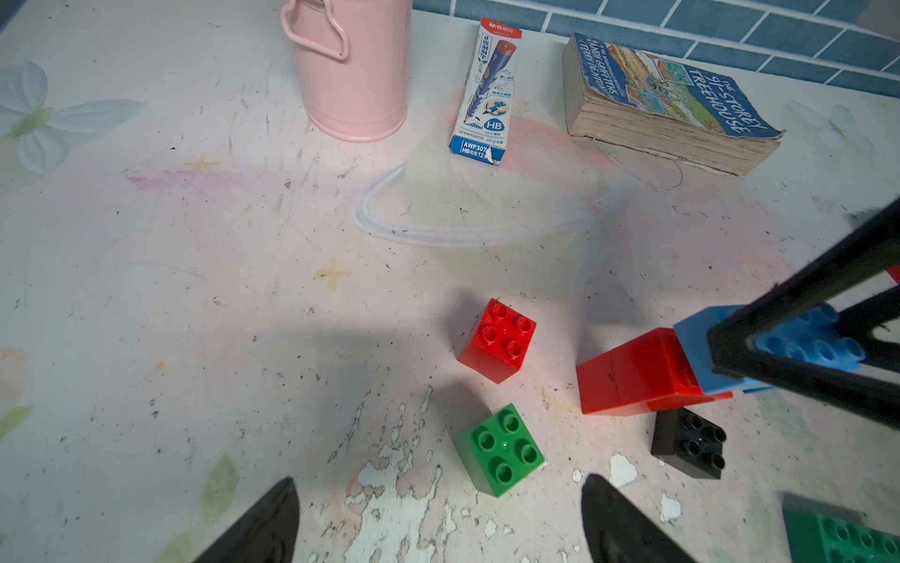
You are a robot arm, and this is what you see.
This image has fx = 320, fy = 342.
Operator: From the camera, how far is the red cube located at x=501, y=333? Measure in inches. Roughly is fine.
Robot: Looks like 7 in.
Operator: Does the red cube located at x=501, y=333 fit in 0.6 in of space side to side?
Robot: no
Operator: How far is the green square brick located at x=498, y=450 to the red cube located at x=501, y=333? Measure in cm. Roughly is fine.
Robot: Roughly 6 cm.
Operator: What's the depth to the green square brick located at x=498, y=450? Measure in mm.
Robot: Depth: 163 mm.
